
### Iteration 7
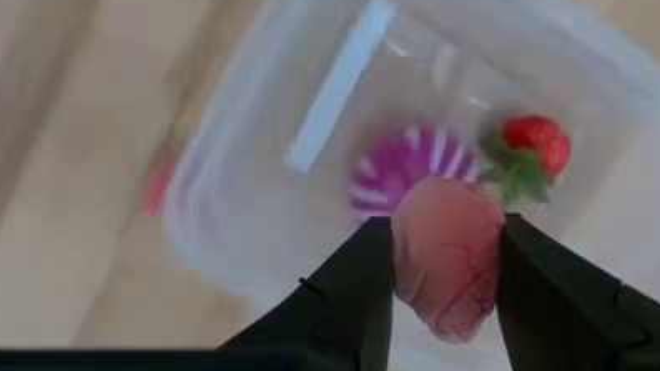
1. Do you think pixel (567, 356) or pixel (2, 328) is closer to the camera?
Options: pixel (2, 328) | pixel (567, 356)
pixel (567, 356)
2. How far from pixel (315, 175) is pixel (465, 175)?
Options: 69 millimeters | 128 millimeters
69 millimeters
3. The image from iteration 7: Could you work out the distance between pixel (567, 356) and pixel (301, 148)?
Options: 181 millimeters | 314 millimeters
181 millimeters
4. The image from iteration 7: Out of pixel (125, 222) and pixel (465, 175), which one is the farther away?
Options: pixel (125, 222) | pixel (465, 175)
pixel (125, 222)

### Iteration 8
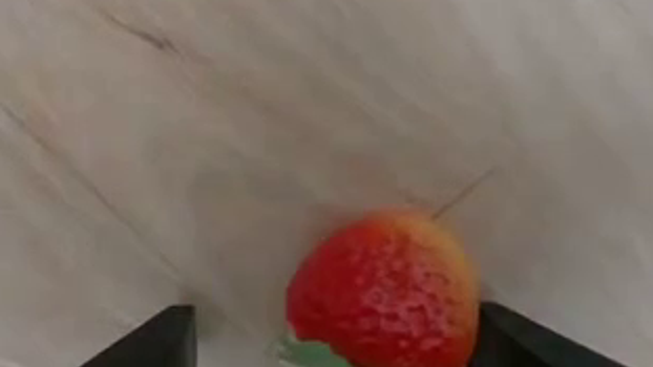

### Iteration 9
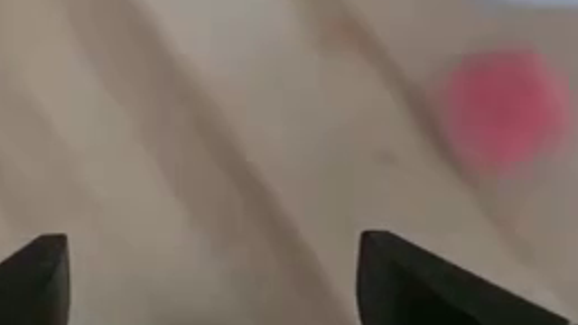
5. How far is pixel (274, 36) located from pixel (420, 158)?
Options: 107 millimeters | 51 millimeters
51 millimeters
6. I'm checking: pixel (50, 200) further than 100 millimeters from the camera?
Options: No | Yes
Yes

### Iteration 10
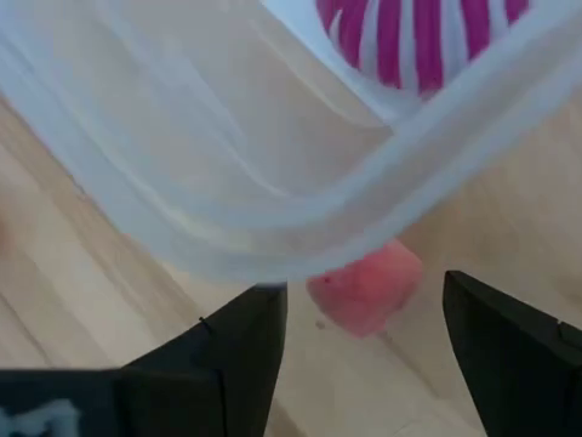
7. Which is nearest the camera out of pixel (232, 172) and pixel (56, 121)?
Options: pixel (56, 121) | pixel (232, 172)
pixel (232, 172)
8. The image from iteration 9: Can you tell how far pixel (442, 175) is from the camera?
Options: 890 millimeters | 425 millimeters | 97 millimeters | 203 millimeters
203 millimeters
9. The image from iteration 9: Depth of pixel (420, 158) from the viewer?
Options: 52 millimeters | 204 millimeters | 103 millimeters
204 millimeters
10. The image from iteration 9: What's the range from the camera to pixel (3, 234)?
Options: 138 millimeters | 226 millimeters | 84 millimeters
226 millimeters
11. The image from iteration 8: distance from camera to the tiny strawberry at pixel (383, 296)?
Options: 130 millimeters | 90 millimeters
90 millimeters
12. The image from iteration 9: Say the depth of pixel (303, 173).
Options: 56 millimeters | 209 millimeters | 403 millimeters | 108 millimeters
209 millimeters
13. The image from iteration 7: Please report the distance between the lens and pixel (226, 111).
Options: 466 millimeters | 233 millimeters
233 millimeters
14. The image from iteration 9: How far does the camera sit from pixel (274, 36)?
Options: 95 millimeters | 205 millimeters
205 millimeters
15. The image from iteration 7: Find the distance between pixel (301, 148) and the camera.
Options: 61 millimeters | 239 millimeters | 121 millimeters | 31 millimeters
239 millimeters
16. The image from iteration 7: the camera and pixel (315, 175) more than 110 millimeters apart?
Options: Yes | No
Yes
